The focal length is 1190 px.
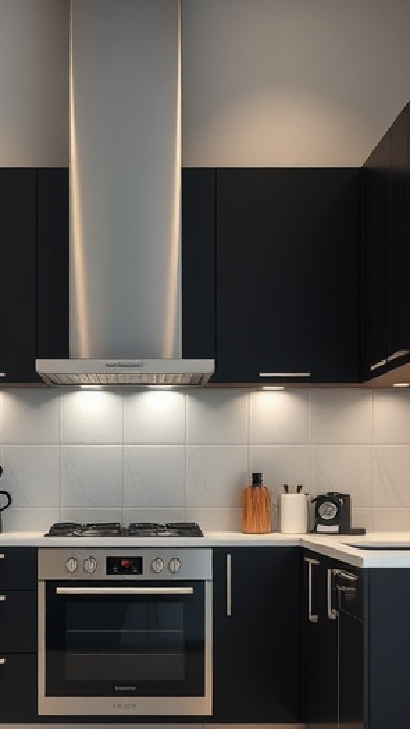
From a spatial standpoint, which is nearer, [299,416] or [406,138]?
[406,138]

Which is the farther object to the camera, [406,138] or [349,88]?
[349,88]

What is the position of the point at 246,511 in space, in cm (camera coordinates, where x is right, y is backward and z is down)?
(17, -491, 61)

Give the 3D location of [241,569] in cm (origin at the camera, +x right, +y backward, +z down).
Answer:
(14, -458, 80)

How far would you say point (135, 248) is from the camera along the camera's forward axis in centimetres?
469

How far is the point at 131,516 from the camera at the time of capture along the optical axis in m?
5.04

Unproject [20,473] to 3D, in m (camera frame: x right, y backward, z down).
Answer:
(-0.79, -5.04, 0.46)

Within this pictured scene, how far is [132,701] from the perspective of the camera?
14.8ft

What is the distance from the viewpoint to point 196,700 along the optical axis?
178 inches

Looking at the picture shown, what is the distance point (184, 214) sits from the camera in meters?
4.87

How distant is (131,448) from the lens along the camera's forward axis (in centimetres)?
508

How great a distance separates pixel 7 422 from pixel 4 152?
114 centimetres

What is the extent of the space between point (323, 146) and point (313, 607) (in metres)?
2.00

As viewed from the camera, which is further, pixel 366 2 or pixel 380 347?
pixel 366 2

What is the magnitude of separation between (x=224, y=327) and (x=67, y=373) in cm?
67

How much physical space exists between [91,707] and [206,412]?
4.43 feet

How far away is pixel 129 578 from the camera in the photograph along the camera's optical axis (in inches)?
178

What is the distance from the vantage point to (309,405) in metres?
5.12

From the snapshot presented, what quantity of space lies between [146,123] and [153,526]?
5.27 feet

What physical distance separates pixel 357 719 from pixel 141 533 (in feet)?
4.81

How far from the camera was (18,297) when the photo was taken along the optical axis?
15.8ft
